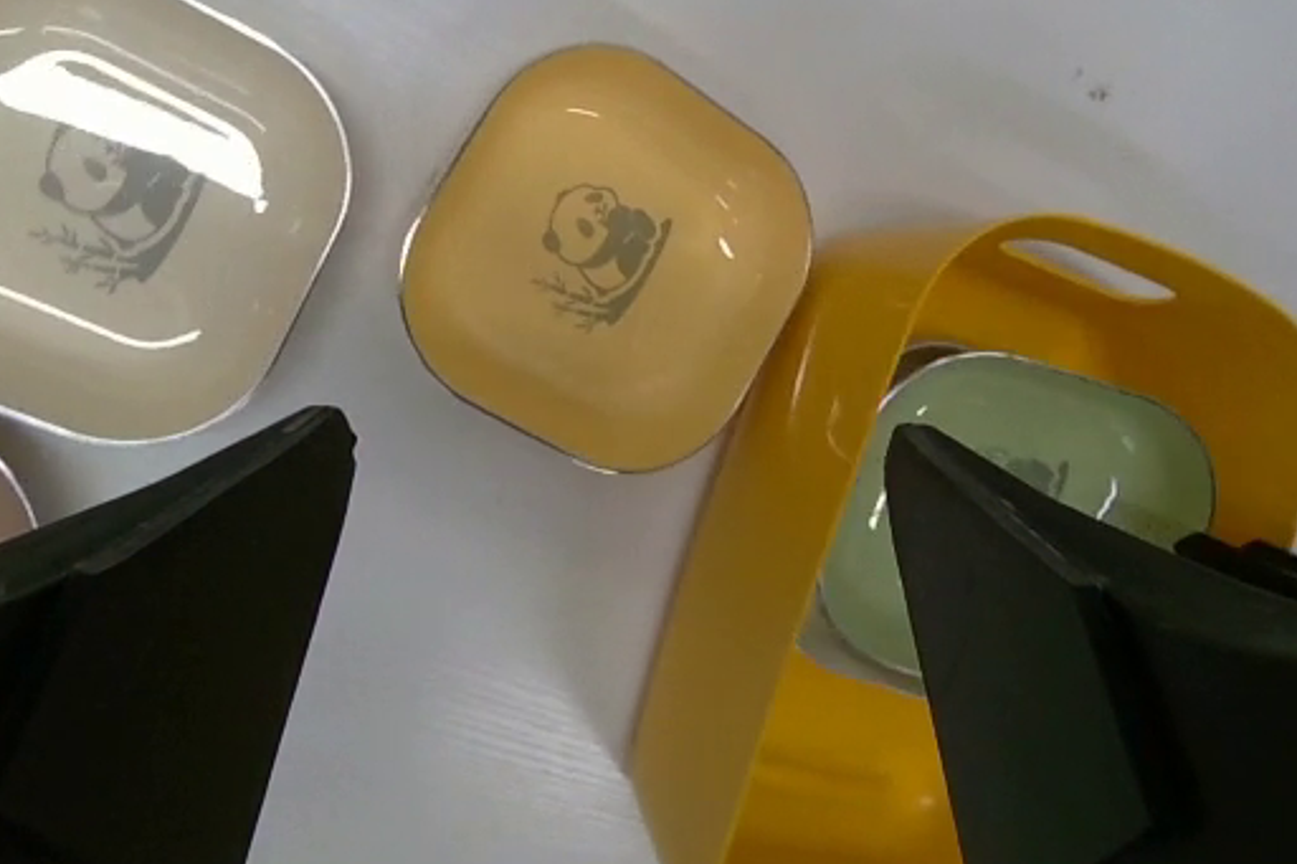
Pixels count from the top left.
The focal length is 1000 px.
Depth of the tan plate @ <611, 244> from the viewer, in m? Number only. 0.40
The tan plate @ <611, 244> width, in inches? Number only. 6
